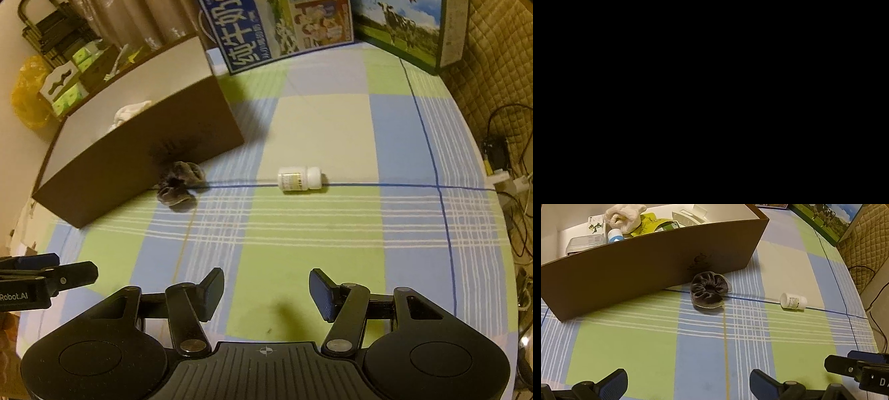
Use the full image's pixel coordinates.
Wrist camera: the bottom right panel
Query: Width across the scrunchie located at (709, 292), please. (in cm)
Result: 5.1 centimetres.
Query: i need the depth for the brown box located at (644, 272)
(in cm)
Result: 25.5 centimetres.
